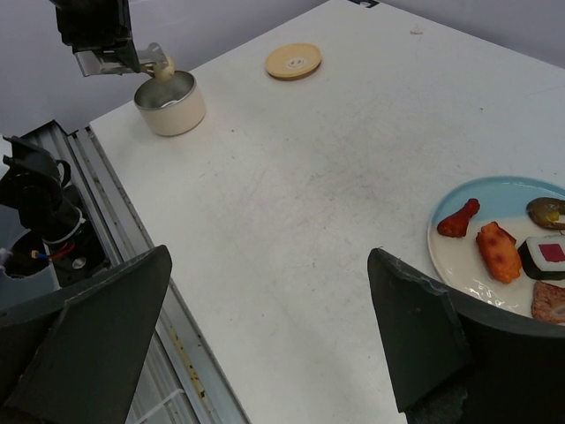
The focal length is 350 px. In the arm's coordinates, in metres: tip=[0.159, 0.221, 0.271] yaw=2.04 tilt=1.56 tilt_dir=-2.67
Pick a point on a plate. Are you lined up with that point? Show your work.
Plate: at (503, 196)
Spot straight below the gripper: (318, 390)
Gap right in the picture ≈ 0.249 m
Gap up in the picture ≈ 0.215 m
Picture right, in the arm's axes = (cos(yaw), sin(yaw)) = (cos(2.04), sin(2.04)) = (-0.452, 0.892)
Picture up, in the arm's axes = (-sin(yaw), cos(yaw)) = (-0.892, -0.452)
Move = gap right × picture right + gap up × picture up = 0.249 × (-0.452, 0.892) + 0.215 × (-0.892, -0.452) = (-0.304, 0.125) m
Goal = tip + move = (0.159, 0.221) + (-0.304, 0.125) = (-0.145, 0.346) m
Length of the move = √((-0.304)² + 0.125²) = 0.329 m
Lined up (within 0.02 m)? 0.329 ≥ 0.02, so no
